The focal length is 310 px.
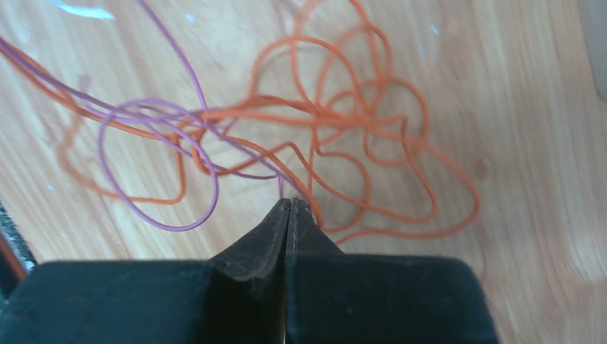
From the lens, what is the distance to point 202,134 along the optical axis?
0.502 ft

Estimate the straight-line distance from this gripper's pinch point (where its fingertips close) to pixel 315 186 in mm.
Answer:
17

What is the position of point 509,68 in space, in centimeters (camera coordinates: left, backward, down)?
(-8.5, -12.4, -4.1)

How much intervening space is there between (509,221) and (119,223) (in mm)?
204

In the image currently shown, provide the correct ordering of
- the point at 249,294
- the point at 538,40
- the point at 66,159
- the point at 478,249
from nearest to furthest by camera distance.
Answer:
the point at 249,294 → the point at 538,40 → the point at 478,249 → the point at 66,159

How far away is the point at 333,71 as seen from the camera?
0.443 feet

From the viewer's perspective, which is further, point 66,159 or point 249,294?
point 66,159

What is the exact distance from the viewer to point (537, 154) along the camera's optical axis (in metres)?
0.13

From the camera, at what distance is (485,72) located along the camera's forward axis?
0.12m

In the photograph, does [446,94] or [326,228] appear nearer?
[446,94]

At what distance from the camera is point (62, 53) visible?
153 mm

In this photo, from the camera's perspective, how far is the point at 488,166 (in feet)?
0.44

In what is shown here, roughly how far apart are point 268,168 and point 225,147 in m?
0.02

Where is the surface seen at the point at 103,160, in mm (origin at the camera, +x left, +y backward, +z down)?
(107, -166, -5)

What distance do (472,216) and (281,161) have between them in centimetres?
9.3

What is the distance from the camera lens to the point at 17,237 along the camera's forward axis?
0.21 m

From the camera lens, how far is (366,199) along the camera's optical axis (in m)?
0.15

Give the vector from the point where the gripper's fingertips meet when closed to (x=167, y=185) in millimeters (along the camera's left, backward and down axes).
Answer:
(65, -15, -10)

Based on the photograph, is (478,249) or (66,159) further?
(66,159)

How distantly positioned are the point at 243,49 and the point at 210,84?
0.075 ft

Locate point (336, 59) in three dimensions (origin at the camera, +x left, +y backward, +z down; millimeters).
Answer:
(-16, -133, -48)

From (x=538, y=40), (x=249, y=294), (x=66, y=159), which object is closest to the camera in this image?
(x=249, y=294)

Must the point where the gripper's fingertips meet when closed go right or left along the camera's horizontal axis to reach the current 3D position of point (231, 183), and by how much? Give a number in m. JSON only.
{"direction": "left", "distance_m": 0.029}

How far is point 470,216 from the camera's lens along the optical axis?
0.14m

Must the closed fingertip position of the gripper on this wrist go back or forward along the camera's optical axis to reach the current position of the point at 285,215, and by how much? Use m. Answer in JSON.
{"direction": "back", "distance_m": 0.032}

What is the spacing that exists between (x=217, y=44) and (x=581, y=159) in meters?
0.17

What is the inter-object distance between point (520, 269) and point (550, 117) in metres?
0.07
